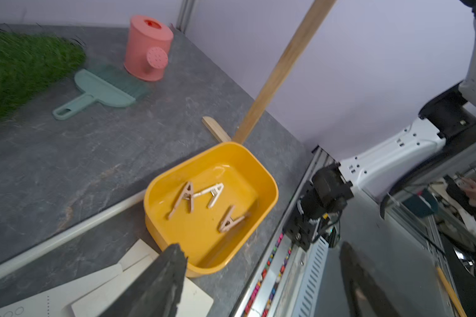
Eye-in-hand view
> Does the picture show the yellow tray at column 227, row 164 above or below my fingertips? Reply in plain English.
In the picture, the yellow tray at column 227, row 164 is above the fingertips.
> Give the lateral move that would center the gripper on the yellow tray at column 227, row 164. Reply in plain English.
To line the gripper up with the yellow tray at column 227, row 164, it needs to move 71 mm left.
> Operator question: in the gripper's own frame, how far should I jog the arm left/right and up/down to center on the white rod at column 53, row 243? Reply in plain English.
The alignment correction needed for the white rod at column 53, row 243 in the gripper's own frame is 252 mm left and 138 mm down.
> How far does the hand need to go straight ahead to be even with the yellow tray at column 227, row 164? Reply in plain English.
Looking down the gripper's axis, the fingertips are behind the yellow tray at column 227, row 164 by 349 mm.
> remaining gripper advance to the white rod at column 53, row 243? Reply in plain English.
The approach depth from the fingertips to the white rod at column 53, row 243 is about 112 mm.
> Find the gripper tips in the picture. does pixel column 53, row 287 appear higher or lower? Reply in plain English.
Pixel column 53, row 287 is lower in the picture.
